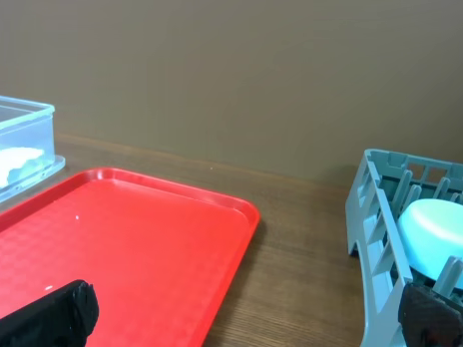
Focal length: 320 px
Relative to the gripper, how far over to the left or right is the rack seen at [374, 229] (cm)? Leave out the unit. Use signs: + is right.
+13.8

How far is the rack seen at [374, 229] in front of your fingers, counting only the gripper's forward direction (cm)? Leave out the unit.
22.5

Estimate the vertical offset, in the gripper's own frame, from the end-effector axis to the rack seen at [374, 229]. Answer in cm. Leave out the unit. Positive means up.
-12.5

